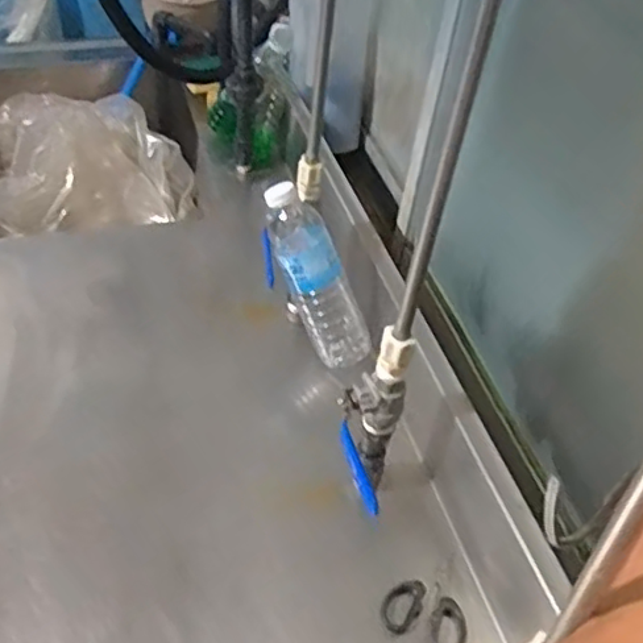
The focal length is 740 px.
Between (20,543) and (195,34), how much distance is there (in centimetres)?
98.2

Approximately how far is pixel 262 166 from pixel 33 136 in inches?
15.37

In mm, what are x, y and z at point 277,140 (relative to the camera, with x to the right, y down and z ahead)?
(-69, -278, 1126)

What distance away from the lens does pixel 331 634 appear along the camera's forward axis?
0.630 meters

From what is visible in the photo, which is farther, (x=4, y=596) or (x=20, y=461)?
(x=20, y=461)

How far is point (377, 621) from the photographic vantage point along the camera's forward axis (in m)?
0.638

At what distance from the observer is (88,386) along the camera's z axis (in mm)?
808

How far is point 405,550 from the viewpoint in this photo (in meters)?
0.682

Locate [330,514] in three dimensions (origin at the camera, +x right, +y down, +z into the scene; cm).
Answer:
(0.7, 17.9, 69.3)

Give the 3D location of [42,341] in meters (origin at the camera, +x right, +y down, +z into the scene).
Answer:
(-0.331, 0.024, 0.849)

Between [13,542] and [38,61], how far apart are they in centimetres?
101.1

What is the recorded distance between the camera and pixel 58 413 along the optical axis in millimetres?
780

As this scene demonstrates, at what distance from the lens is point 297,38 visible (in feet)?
3.451

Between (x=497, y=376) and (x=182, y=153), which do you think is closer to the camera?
(x=497, y=376)

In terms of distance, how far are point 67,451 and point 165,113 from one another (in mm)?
798

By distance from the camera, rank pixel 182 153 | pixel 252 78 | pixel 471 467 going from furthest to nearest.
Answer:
1. pixel 182 153
2. pixel 252 78
3. pixel 471 467

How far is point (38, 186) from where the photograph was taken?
1.145 m

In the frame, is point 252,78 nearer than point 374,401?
No

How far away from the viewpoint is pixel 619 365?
88.8 centimetres

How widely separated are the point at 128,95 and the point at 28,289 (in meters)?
0.597

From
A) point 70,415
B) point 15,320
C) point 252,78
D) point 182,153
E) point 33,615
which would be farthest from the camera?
point 182,153

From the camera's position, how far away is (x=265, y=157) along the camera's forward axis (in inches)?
44.61

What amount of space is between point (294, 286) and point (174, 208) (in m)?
0.576
